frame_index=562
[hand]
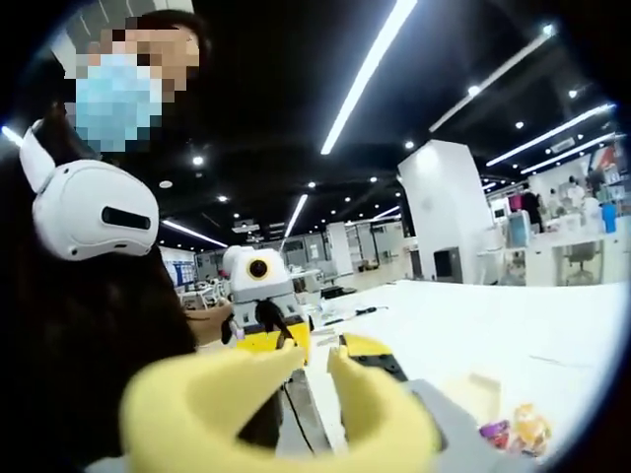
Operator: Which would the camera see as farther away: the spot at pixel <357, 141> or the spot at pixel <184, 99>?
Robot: The spot at pixel <357, 141>
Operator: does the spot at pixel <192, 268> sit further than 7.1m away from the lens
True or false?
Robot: False
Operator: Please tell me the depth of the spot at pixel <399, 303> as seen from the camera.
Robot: Approx. 1.23m
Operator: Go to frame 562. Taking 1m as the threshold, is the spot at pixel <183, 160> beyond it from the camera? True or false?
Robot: True
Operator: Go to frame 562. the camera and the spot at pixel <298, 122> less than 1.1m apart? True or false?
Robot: False
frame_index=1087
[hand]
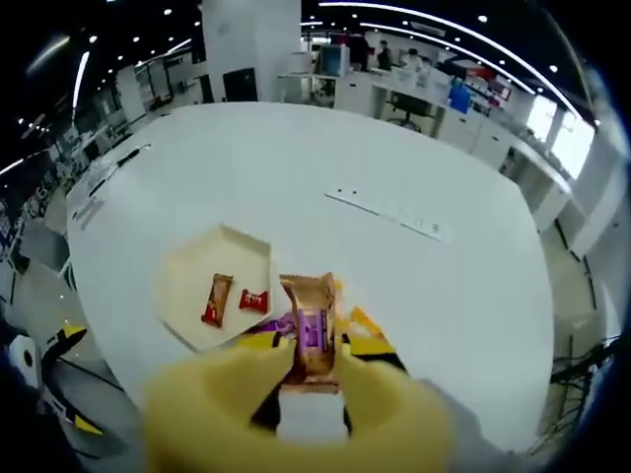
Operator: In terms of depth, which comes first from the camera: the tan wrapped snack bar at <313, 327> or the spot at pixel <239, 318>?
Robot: The tan wrapped snack bar at <313, 327>
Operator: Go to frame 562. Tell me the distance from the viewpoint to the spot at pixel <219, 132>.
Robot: Approx. 2.18m
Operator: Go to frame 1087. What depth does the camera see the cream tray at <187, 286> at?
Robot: Approx. 0.30m
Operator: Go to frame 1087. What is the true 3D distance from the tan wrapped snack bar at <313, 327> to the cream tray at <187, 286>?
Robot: Approx. 0.29m
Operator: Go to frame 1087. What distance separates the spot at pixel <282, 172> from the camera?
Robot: Approx. 0.50m
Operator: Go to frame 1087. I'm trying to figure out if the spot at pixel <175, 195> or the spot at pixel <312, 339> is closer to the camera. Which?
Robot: The spot at pixel <312, 339>
